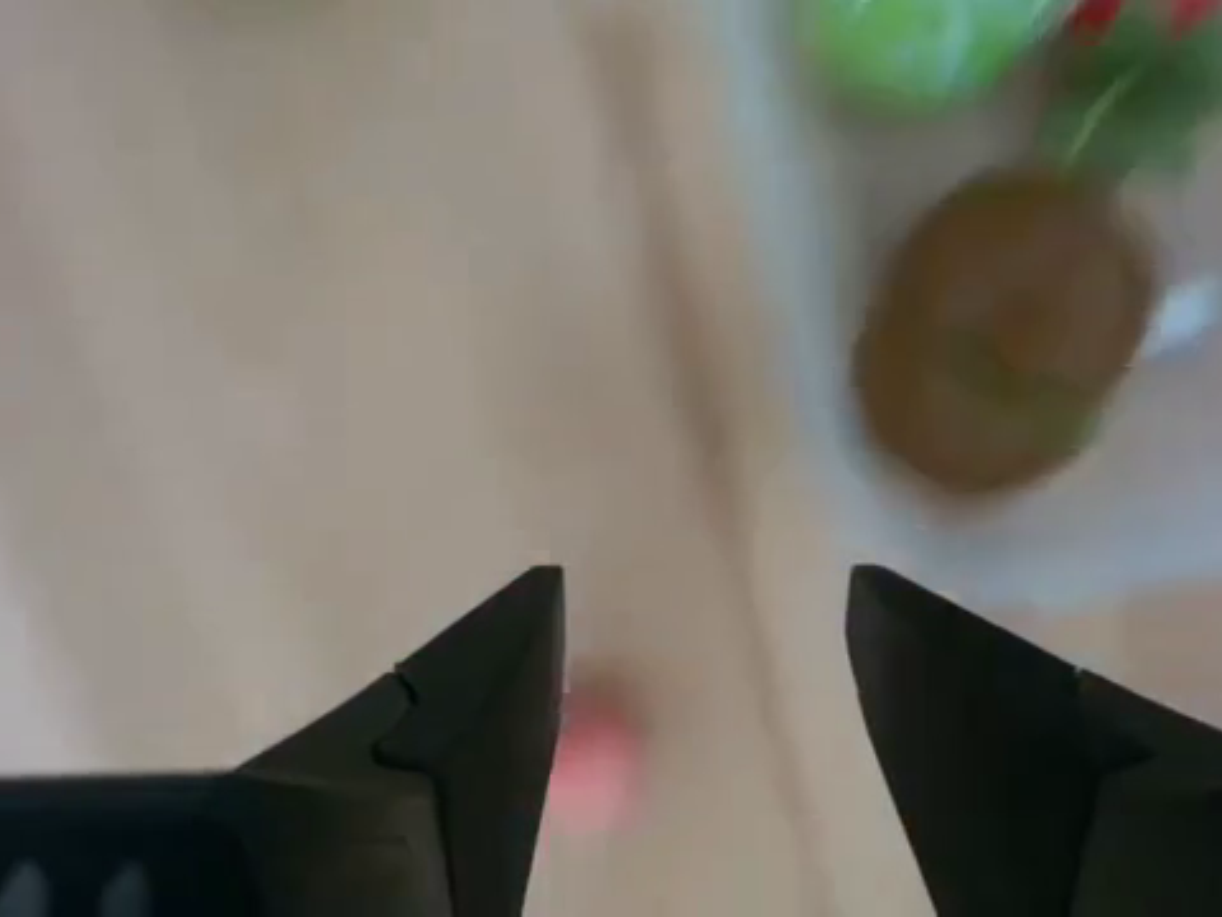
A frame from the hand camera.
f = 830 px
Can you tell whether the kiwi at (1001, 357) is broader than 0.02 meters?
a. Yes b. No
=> a
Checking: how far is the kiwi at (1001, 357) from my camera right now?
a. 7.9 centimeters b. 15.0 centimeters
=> b
